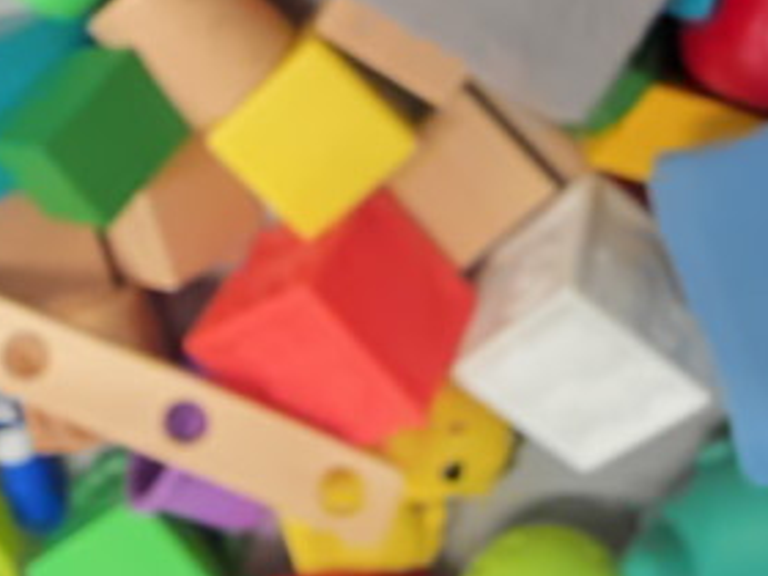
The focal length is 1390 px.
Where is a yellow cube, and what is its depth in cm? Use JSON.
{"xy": [308, 138], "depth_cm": 39.6}
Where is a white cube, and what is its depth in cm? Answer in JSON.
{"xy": [591, 327], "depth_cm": 39.5}
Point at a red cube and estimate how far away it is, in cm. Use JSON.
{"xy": [327, 325], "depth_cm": 38.8}
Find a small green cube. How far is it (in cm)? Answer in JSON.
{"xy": [122, 574], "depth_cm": 45.3}
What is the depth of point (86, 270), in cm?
43.4
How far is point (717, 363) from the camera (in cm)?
38.2
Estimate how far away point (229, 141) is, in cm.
39.6
